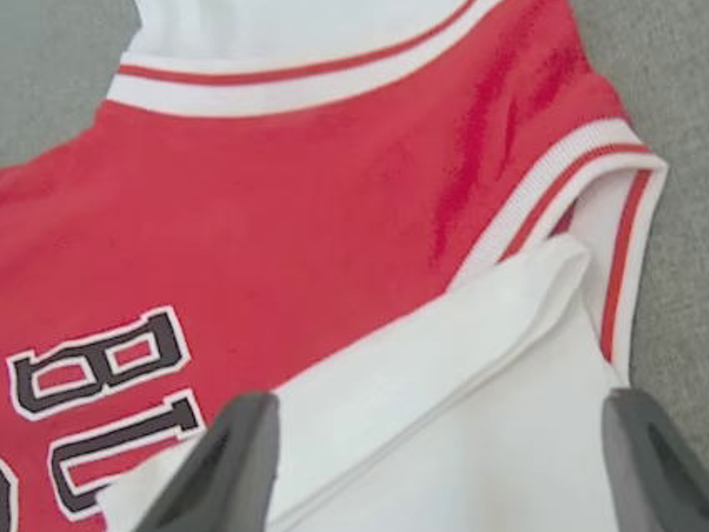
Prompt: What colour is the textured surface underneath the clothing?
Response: Grey

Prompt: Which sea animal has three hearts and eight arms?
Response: An octopus

Prompt: What distance is the garment @ [201, 281] from the camera at? No need to be exact. Tell me briefly.
Response: Somewhere near 25 cm.

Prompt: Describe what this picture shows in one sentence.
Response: A red sports jersey with white trim and dark lettering lies on a grey textured surface, partly covered by white fabric, with two gripper fingers at the bottom.

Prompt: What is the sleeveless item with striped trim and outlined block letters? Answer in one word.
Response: Jersey

